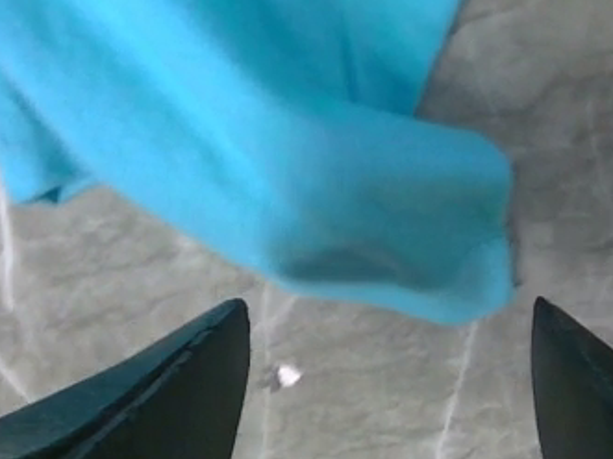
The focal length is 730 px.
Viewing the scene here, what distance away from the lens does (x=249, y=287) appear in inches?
7.58

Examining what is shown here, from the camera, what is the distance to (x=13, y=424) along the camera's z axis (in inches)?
3.53

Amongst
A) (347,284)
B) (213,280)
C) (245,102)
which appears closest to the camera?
(245,102)

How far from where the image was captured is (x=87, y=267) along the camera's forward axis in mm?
205

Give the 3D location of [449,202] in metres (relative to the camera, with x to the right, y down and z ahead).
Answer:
(0.029, -0.005, 0.145)

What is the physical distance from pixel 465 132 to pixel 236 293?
0.081 meters

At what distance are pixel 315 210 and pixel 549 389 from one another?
0.058m

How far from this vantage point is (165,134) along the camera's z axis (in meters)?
0.152

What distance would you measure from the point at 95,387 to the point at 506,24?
99mm

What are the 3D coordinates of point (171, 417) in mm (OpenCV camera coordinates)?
(-18, 26, 105)

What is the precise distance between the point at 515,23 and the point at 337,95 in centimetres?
3.9

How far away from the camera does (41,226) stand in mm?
202

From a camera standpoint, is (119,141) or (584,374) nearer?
(584,374)

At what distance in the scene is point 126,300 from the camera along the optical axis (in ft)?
0.679

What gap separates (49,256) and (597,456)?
16.0cm

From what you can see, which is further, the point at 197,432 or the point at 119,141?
the point at 119,141

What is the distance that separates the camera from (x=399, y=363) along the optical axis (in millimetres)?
192

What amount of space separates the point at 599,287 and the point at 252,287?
8.7 cm

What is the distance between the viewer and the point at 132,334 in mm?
213

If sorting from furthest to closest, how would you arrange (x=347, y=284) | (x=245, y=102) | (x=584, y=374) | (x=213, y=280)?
(x=213, y=280) → (x=347, y=284) → (x=245, y=102) → (x=584, y=374)

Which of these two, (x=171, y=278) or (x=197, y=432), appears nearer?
(x=197, y=432)

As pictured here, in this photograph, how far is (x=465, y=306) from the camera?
0.169 m

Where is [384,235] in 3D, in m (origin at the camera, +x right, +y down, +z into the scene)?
(0.016, 0.001, 0.151)
